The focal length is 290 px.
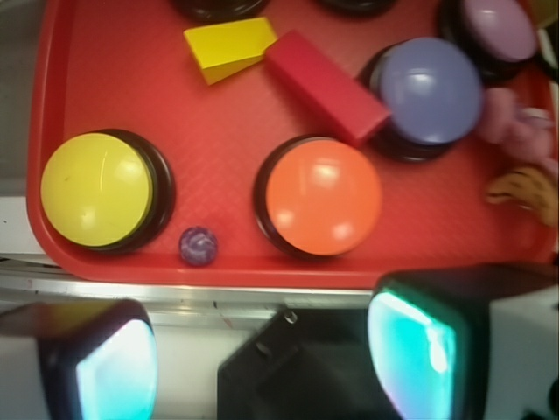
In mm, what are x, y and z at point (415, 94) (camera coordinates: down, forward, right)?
(-75, 176, 94)

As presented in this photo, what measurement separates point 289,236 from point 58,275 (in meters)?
0.17

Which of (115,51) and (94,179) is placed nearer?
(94,179)

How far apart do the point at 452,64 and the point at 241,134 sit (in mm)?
148

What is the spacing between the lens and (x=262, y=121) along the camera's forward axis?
8.21 inches

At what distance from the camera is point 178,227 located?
0.21m

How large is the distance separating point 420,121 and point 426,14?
10.9 cm

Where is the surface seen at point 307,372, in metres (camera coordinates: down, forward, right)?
(0.093, 0.167, 0.024)

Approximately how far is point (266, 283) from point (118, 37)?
8.39 inches

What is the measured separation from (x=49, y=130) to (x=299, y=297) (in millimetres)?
210

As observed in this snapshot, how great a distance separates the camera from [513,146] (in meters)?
0.18

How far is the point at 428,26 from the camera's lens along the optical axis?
0.21 m

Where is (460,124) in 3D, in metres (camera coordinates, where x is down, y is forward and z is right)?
(-0.057, 0.177, 0.125)

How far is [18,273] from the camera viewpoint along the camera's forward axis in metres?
0.20

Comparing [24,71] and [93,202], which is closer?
[93,202]

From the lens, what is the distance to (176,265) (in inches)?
7.72

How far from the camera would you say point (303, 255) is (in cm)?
19.3

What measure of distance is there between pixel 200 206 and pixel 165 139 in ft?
0.18

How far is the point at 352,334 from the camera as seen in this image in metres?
0.20

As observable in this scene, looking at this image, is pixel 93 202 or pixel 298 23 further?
pixel 298 23

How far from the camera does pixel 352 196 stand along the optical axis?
17.7 cm
